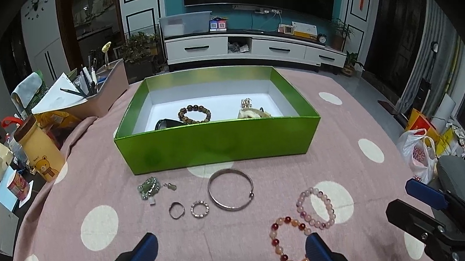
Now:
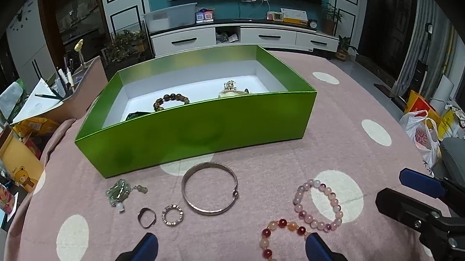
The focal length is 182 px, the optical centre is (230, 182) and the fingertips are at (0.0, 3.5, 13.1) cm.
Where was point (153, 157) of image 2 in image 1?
[181, 161]
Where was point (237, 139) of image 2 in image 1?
[252, 151]
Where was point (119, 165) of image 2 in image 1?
[149, 165]
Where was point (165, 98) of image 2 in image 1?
[188, 108]
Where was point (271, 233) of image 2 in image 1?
[278, 227]
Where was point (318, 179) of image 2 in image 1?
[316, 188]
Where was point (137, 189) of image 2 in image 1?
[167, 186]
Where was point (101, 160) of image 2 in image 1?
[133, 159]
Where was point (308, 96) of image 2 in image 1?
[313, 120]
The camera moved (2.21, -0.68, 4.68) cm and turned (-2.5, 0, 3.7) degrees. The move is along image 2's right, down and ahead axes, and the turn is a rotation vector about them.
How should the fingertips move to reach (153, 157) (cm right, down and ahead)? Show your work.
In image 1: (181, 161)
Lens distortion: too large to triangulate
Estimated depth ≈ 19.8 cm
Right of the camera ≈ -9.1 cm
Down from the camera ≈ -2.9 cm
From the fingertips = (right, down, depth) - fingertips = (-9.1, -2.9, 19.8) - (0.0, 3.5, 13.1) = (-9.1, -6.4, 6.7) cm
Would the fingertips close on that exact spot? no
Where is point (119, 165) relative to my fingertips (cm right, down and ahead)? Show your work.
In image 1: (149, 165)
Lens distortion: too large to triangulate
Estimated depth ≈ 19.2 cm
Right of the camera ≈ -13.7 cm
Down from the camera ≈ -2.0 cm
From the fingertips = (right, down, depth) - fingertips = (-13.7, -2.0, 19.2) - (0.0, 3.5, 13.1) = (-13.7, -5.5, 6.1) cm
Would the fingertips close on that exact spot? no
